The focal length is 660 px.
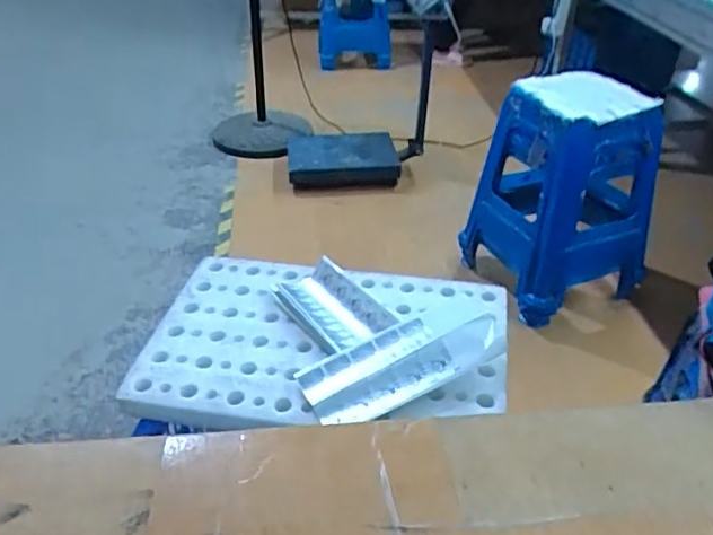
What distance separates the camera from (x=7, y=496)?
0.400 metres

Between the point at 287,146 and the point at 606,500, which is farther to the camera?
the point at 287,146

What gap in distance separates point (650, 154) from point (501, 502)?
4.787 ft

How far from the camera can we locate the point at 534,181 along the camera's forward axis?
6.467 feet

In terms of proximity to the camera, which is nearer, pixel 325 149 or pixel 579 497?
pixel 579 497

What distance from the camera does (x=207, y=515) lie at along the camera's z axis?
0.396 metres

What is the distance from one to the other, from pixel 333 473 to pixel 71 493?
0.162 metres

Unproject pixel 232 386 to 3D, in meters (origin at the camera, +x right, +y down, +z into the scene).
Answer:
(-0.183, 0.176, 0.972)

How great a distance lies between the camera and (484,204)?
195.7 cm

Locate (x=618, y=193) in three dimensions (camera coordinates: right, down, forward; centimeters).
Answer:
(72.9, -20.5, 183.5)

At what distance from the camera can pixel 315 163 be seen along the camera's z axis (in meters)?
2.540

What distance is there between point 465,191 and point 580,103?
2.906 feet

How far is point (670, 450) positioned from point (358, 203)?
6.937ft

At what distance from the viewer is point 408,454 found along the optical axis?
0.433 meters

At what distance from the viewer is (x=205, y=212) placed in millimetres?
2458

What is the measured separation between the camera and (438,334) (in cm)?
98.7

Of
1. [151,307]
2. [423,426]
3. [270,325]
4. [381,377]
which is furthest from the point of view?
[151,307]

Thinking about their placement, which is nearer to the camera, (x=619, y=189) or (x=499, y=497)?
(x=499, y=497)

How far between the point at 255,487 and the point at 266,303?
72.9 cm

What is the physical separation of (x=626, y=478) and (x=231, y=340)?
0.734 metres

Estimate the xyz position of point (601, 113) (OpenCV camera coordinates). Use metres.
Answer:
(0.579, -0.363, 1.556)

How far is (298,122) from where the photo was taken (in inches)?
111.99

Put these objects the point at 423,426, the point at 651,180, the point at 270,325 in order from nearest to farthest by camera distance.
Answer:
1. the point at 423,426
2. the point at 270,325
3. the point at 651,180
